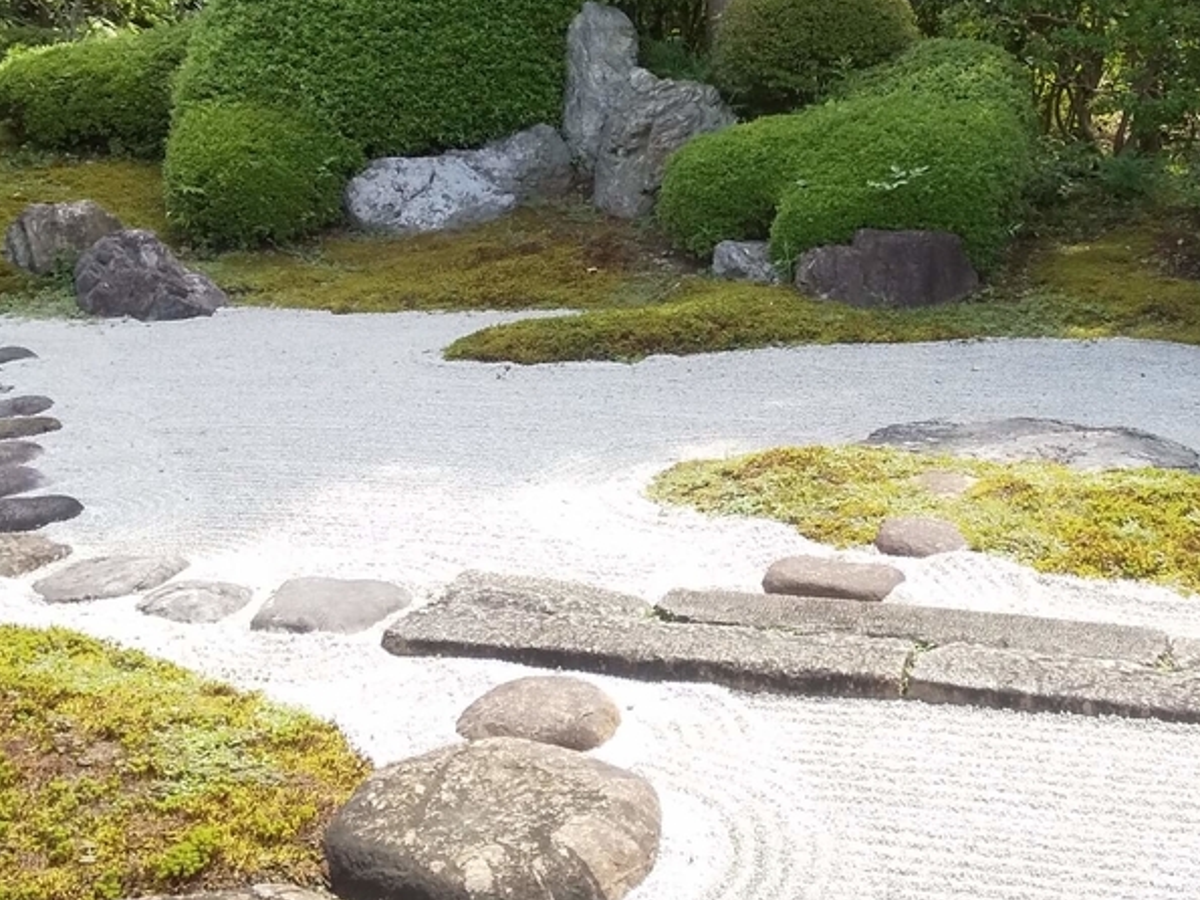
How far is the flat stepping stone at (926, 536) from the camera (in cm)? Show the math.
Edges: (874, 542), (967, 542)
Actual size ≈ 26.5 cm
Apparent size = 967 - 874 = 93 px
Focal length ≈ 1560 px
Depth = focal length × actual size / apparent size = 1560 × 26.5 / 93 = 444.5 cm
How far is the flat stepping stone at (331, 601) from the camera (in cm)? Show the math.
Edges: (262, 605), (409, 604)
Actual size ≈ 36.2 cm
Apparent size = √((409 - 262)² + (605 - 604)²) = 147 px
Depth = focal length × actual size / apparent size = 1560 × 36.2 / 147 = 384.2 cm
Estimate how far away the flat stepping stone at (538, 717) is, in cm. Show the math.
Edges: (464, 709), (619, 725)
Actual size ≈ 32.2 cm
Apparent size = √((619 - 464)² + (725 - 709)²) = 156 px
Depth = focal length × actual size / apparent size = 1560 × 32.2 / 156 = 322.0 cm
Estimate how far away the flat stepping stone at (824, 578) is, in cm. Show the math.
Edges: (763, 573), (901, 582)
Actual size ≈ 35.8 cm
Apparent size = √((901 - 763)² + (582 - 573)²) = 138 px
Depth = focal length × actual size / apparent size = 1560 × 35.8 / 138 = 404.7 cm
